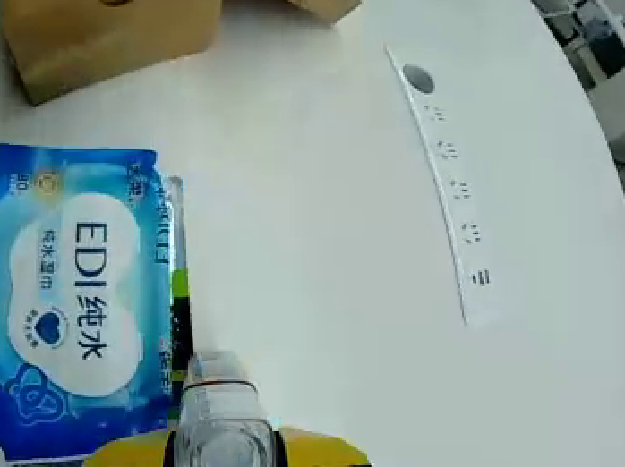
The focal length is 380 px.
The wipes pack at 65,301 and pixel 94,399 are 5.4 centimeters apart.
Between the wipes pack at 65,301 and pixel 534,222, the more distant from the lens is pixel 534,222.
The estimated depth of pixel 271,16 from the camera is 32.7 centimeters.
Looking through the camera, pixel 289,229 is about 26.8 centimeters away.
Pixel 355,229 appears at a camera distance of 29.0 centimeters.
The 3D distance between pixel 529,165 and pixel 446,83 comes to 14.7 centimeters.
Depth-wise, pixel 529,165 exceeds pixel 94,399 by 26.8 centimeters.
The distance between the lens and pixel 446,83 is 39.7 centimeters.
